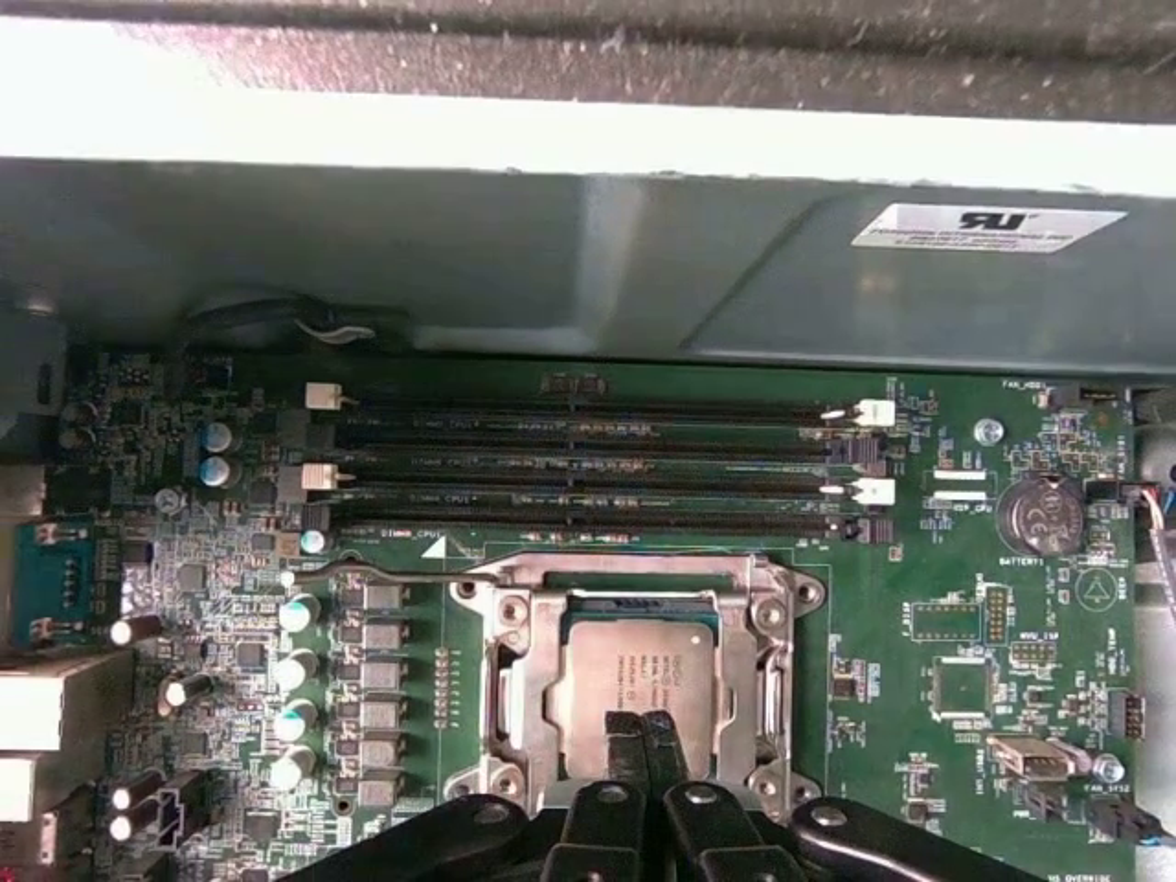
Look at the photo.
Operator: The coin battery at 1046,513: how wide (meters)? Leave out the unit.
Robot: 0.023
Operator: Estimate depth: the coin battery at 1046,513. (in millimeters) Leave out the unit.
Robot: 201
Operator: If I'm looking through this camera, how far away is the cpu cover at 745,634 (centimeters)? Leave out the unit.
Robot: 19.4
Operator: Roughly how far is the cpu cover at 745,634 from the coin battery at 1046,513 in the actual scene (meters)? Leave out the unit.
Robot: 0.092
